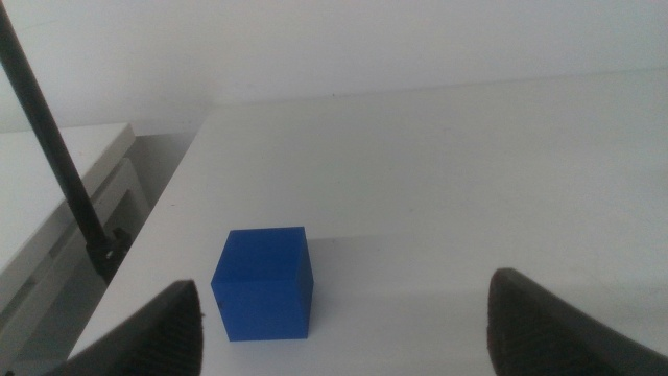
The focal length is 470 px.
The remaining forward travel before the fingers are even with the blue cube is 4.6 in.
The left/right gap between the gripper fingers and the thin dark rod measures 9.3 in to the left.
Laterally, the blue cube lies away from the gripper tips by 1.6 in to the left.
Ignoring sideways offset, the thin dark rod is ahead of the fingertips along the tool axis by 11.1 in.
